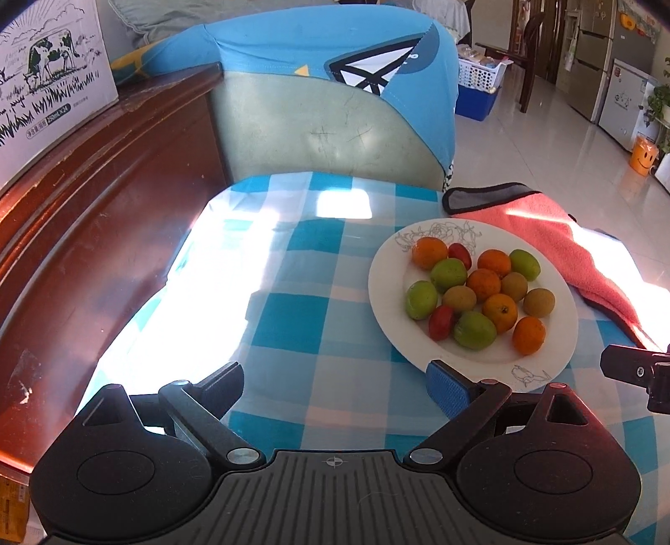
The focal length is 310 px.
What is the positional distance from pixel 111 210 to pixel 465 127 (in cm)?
162.9

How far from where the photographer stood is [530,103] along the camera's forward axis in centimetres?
186.7

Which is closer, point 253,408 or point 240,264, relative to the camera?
point 253,408

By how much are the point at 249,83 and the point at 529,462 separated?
431 mm

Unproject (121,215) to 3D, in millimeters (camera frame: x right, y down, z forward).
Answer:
(-195, -67, 230)

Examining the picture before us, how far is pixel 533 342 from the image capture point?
0.208m

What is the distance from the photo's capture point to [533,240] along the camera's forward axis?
0.307 metres

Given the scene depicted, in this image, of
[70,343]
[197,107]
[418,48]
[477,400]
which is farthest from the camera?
[197,107]

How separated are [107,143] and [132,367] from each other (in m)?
0.196

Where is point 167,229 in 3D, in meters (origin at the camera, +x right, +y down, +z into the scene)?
(-0.187, -0.066, 0.308)

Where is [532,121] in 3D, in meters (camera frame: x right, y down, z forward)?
(1.314, -1.122, 1.562)

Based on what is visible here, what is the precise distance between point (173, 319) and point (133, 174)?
0.476 feet

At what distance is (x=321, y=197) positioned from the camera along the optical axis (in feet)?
1.251

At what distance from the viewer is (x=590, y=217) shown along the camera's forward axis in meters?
0.914

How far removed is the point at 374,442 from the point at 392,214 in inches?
10.16

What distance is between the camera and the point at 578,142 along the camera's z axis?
1447 mm

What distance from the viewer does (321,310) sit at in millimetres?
269

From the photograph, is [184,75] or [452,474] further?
[184,75]

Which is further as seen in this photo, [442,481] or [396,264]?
[396,264]

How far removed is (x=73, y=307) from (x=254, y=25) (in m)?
0.358

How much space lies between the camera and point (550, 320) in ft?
0.777

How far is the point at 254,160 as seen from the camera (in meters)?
0.412

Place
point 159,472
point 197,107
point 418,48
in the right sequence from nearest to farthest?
1. point 159,472
2. point 418,48
3. point 197,107
